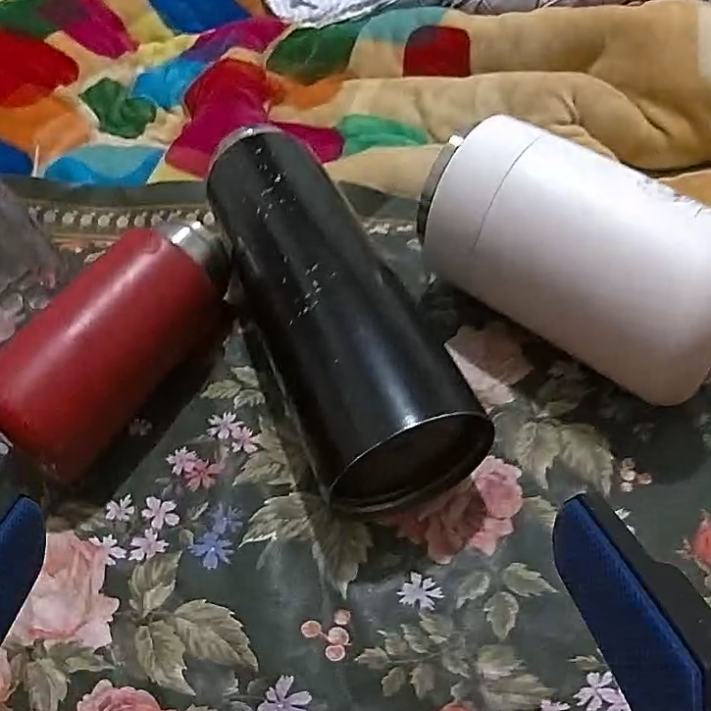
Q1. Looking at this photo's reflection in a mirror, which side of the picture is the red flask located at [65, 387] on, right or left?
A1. Right.

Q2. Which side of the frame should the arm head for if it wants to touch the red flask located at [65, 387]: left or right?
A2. Left.

